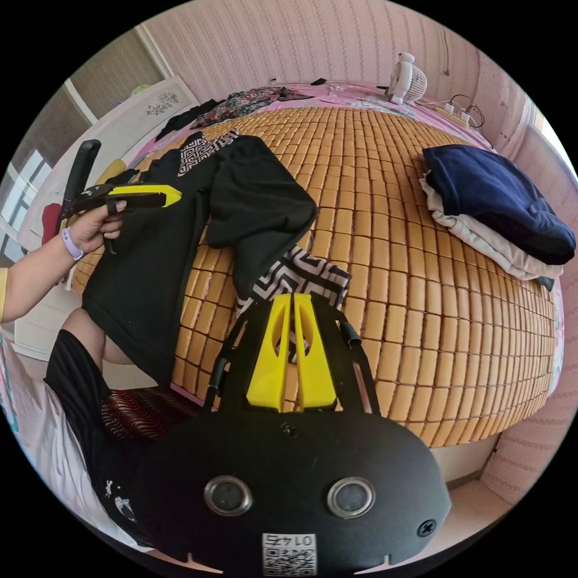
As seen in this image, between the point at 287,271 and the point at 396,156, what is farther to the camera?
the point at 396,156

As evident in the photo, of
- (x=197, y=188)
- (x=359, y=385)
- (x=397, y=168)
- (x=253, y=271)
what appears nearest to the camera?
(x=359, y=385)

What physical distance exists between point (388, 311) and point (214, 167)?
403 millimetres

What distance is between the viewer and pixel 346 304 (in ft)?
0.533

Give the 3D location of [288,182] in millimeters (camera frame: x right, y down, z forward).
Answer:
(-1, -156, 225)

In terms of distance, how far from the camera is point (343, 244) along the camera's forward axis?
0.183 m

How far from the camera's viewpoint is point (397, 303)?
153mm

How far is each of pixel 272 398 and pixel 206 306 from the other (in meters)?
0.163

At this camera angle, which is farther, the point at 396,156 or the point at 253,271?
the point at 396,156

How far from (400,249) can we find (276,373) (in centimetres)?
18.6

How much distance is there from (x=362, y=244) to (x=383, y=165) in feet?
0.603

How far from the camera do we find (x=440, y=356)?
12.7cm

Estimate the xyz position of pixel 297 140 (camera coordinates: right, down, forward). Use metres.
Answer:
(0.017, -0.316, 0.287)

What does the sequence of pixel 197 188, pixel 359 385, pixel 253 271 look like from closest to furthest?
pixel 359 385 < pixel 253 271 < pixel 197 188

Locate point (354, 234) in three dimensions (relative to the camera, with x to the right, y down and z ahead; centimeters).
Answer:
(7.6, -6.4, 18.5)

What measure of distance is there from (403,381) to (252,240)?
22.2 cm

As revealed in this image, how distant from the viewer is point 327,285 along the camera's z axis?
0.167 metres

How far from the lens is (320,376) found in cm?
6.4

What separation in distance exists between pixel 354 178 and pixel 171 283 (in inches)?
11.93

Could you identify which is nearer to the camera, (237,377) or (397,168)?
(237,377)

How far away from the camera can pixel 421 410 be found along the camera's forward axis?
0.112 meters

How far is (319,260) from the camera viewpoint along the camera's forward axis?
0.175 meters

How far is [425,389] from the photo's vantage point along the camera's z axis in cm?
11.9
